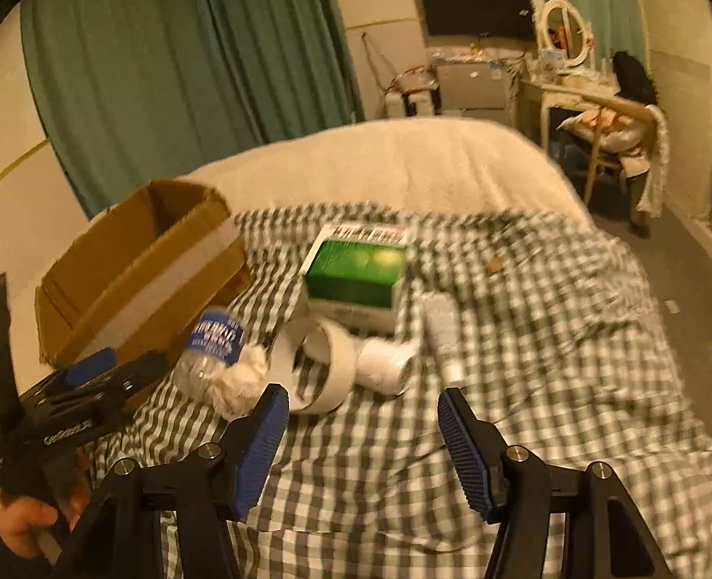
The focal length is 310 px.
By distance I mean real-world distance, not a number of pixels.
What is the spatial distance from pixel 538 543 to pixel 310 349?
0.842 feet

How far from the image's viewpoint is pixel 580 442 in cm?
16.7

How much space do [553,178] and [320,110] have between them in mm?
2117

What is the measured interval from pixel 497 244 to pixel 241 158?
621mm

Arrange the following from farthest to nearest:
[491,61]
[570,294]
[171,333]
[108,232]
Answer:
[491,61]
[108,232]
[171,333]
[570,294]

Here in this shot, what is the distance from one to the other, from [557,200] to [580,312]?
0.185 m

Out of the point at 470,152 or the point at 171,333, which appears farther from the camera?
the point at 470,152

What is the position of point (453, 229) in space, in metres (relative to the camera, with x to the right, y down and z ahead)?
(0.124, -0.078, 0.378)

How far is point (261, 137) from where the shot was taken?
219.4cm

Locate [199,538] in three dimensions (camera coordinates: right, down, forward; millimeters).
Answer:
(-35, 52, 44)

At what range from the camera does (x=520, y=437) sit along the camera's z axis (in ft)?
0.622

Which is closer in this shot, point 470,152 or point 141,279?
point 141,279

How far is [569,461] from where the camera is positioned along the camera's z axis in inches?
6.15

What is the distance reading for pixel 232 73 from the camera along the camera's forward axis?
5.915 ft

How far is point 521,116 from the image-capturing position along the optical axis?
63.16 inches

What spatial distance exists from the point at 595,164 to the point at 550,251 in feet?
4.429

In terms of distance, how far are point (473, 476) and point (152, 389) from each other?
0.373 m

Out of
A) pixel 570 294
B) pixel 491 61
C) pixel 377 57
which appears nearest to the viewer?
pixel 570 294

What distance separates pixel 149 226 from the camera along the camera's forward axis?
0.433 m

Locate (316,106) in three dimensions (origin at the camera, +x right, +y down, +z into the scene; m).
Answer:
(-0.302, -1.377, 2.011)

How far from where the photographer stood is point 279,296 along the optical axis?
1.209 ft

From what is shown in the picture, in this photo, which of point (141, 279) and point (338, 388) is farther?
point (141, 279)

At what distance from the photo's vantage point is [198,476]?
0.208 feet
